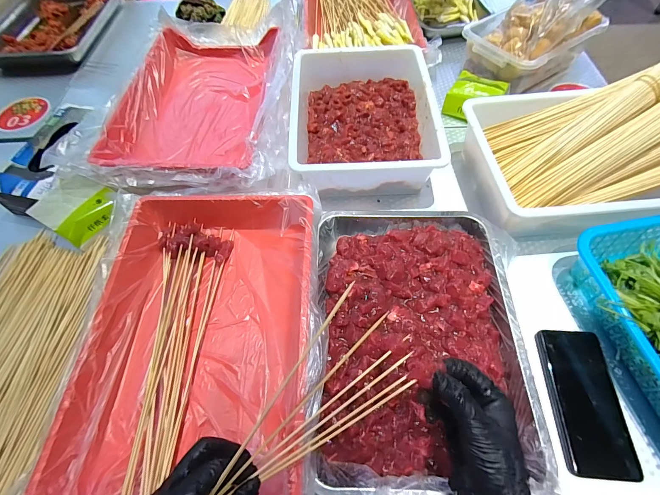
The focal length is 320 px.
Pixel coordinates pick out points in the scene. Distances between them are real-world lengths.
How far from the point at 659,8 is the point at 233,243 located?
9.189 ft

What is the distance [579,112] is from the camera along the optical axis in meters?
0.47

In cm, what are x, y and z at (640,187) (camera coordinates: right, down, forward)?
(43.9, -8.5, 45.4)

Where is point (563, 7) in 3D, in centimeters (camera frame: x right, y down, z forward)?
(41.0, -42.2, 56.5)

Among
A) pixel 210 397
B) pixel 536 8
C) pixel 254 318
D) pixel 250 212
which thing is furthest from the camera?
pixel 536 8

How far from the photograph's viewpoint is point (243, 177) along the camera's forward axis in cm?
47.3

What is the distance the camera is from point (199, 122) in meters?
0.60

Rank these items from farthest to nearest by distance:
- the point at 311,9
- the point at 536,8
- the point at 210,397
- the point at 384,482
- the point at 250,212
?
the point at 311,9 → the point at 536,8 → the point at 250,212 → the point at 210,397 → the point at 384,482

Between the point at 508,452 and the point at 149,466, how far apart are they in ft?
1.13

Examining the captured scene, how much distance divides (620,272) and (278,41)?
696mm

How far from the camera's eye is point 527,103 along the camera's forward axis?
531mm

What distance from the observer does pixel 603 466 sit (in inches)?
13.91

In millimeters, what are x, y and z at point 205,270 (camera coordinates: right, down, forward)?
(-180, 33, 462)

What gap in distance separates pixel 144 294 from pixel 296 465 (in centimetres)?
29.9

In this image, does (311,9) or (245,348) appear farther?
(311,9)

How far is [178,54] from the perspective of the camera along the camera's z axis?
2.276 feet

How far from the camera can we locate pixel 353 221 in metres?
0.49

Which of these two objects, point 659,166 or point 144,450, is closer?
point 144,450

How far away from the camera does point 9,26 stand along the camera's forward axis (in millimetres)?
844

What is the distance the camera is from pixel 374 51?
2.062 feet

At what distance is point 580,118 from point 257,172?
1.540ft

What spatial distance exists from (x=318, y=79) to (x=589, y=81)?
60.2 centimetres
